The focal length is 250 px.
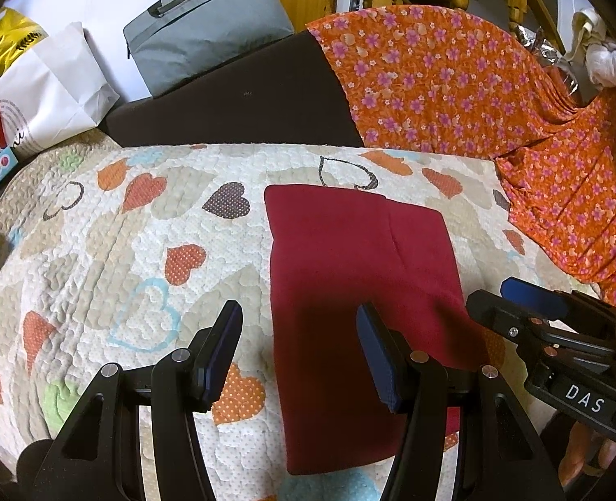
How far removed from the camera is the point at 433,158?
50.3cm

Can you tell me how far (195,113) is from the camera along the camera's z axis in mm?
458

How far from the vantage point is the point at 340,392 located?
151mm

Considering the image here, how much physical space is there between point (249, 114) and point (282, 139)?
0.298ft

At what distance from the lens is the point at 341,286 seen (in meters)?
0.20

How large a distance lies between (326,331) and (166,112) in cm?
56.8

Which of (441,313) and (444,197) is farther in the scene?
(444,197)

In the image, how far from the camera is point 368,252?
8.80 inches

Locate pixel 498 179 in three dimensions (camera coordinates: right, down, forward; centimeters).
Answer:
(49.6, -17.9, 50.2)

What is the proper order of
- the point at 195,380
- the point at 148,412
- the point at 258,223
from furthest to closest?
the point at 258,223
the point at 148,412
the point at 195,380

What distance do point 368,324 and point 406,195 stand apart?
34.7cm

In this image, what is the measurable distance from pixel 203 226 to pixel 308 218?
0.17 m

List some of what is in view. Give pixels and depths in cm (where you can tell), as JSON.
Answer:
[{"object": "dark cushion", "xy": [240, 97], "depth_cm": 44.6}, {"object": "yellow bag", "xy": [5, 47]}, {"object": "dark red garment", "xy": [342, 290], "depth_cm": 19.8}, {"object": "orange flowered cloth", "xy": [486, 85], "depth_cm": 39.0}, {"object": "grey bag", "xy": [203, 31]}, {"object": "heart-patterned quilt", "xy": [136, 241], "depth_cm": 29.7}]

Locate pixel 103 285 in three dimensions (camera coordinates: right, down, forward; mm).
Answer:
(-261, 46, 245)

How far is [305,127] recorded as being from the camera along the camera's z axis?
0.50 meters

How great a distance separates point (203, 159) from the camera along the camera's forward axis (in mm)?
423

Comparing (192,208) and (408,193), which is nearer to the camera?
(192,208)

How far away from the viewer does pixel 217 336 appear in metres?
0.09
